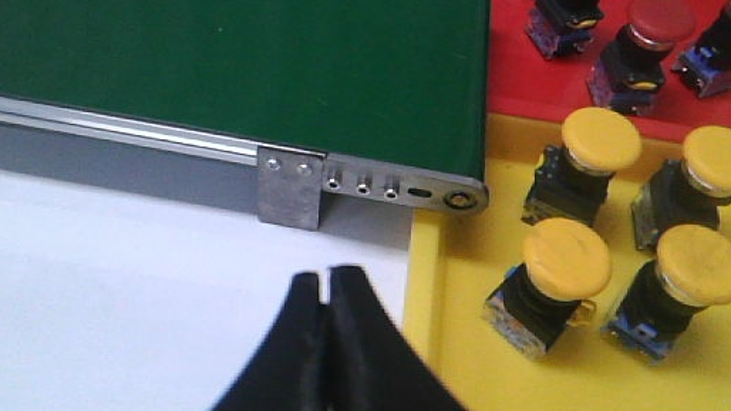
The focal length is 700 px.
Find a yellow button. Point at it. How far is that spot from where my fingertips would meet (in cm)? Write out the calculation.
Where the fingertips would meet: at (340, 325), depth ~ 11.7 cm
Yellow button: at (565, 256), depth ~ 30.5 cm
Forward = object depth - fingertip depth = 30.5 - 11.7 = 18.8 cm
Right of the fingertips ~ 10.2 cm
Down from the fingertips ~ 2.2 cm
Straight-line distance = sqrt(forward**2 + right**2 + down**2) = sqrt(18.8**2 + 10.2**2 + 2.2**2) = 21.5 cm
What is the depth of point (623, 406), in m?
0.341
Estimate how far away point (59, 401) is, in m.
0.330
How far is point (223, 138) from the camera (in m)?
0.341
